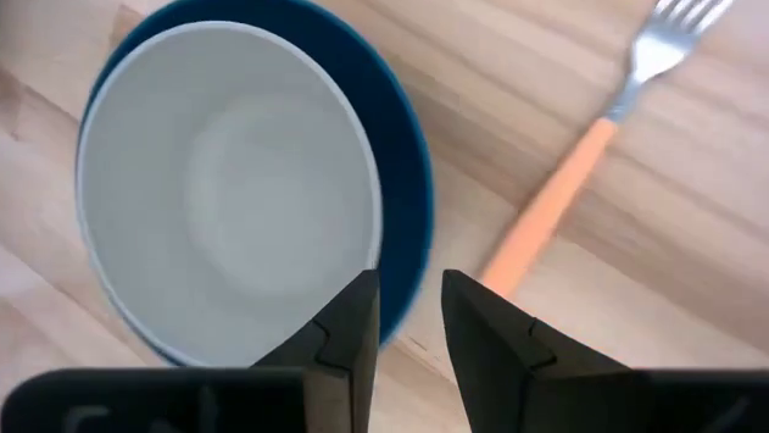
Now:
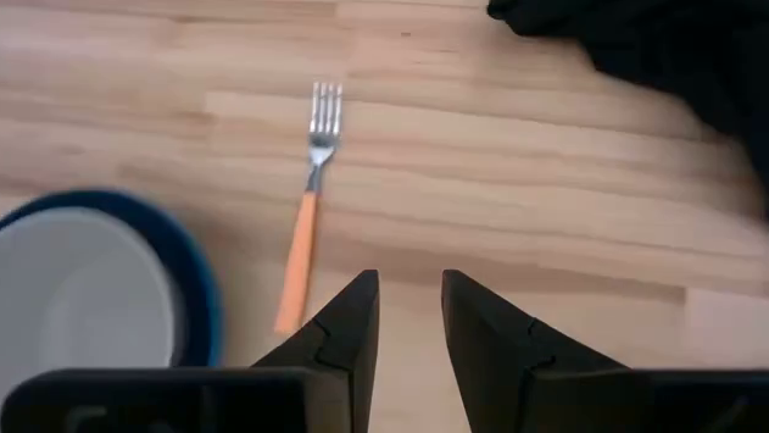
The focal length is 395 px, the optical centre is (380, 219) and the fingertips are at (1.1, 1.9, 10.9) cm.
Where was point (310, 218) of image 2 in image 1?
[590, 164]
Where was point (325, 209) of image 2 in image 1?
[617, 152]
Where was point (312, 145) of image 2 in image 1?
[645, 38]
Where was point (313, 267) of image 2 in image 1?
[559, 231]
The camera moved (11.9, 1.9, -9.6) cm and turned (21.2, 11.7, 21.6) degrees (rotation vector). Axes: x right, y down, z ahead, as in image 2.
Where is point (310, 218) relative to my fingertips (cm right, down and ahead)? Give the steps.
Same point in image 1: (590, 164)
Lens distortion: small
With the camera's turn undone = (590, 164) rotated by (-21.2, -11.7, -21.6) degrees = (489, 254)
Disparity in x = 489 − 310 = 179 px
Pixels from centre = 489 − 380 = 109 px
Depth = (focal length × move right − pixels from centre × move ahead) ÷ disparity = (395 × 11.9 − 109 × (-9.6)) ÷ 179 = (4700.5 − (-1046.4)) ÷ 179 = 5746.9 ÷ 179 = 32.1 cm
Right of the camera = (x − centre x) × depth ÷ focal length = (310 − 380) × 32.1 ÷ 395 = -5.7 cm
Down from the camera = (y − centre y) × depth ÷ focal length = (218 − 219) × 32.1 ÷ 395 = -0.1 cm
From the fingertips = (right, down, depth) − fingertips = (-5.7, -0.1, 32.1) − (1.1, 1.9, 10.9) = (-6.8, -2.0, 21.2) cm
Between the fingers? no
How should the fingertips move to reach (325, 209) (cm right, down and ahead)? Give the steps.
Same point in image 1: (617, 152)
Lens distortion: small
With the camera's turn undone = (617, 152) rotated by (-21.2, -11.7, -21.6) degrees = (504, 236)
Disparity in x = 504 − 325 = 179 px
Pixels from centre = 504 − 380 = 124 px
Depth = (focal length × move right − pixels from centre × move ahead) ÷ disparity = (395 × 11.9 − 124 × (-9.6)) ÷ 179 = (4700.5 − (-1190.4)) ÷ 179 = 5890.9 ÷ 179 = 32.9 cm
Right of the camera = (x − centre x) × depth ÷ focal length = (325 − 380) × 32.9 ÷ 395 = -4.6 cm
Down from the camera = (y − centre y) × depth ÷ focal length = (209 − 219) × 32.9 ÷ 395 = -0.8 cm
From the fingertips = (right, down, depth) − fingertips = (-4.6, -0.8, 32.9) − (1.1, 1.9, 10.9) = (-5.7, -2.7, 22.0) cm
Between the fingers? no
